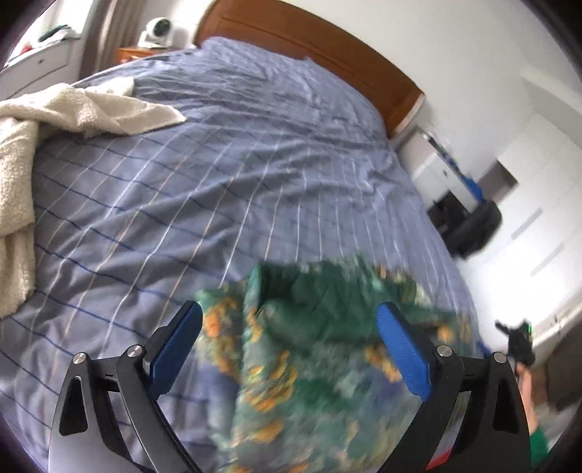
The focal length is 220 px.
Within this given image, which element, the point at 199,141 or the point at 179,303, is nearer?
the point at 179,303

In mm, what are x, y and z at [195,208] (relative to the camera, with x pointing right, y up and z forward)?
(-131, 45, 294)

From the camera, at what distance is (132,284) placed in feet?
0.641

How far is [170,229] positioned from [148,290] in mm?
86

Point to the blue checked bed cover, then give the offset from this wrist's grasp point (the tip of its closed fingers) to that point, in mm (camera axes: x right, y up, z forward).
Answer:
[218,174], offset (-119, 145, 222)

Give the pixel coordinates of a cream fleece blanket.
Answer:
[47,120]

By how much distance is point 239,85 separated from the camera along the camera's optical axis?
743 mm

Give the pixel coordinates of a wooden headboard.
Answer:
(327, 47)

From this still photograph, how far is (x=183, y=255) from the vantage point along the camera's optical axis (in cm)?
24.9

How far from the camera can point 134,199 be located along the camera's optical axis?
24.8 centimetres

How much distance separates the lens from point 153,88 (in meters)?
0.426

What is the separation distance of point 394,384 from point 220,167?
0.455 meters

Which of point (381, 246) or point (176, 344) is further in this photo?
point (381, 246)

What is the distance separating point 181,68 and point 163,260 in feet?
2.751

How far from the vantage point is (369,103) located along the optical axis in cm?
128.8

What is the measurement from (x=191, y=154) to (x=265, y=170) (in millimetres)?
151

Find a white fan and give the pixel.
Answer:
(156, 32)

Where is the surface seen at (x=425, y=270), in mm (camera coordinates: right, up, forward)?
(407, -88, 575)

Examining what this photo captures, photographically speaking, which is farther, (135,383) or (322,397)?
(322,397)

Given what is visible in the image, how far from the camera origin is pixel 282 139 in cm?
58.9

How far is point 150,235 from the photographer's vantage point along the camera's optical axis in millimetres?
235
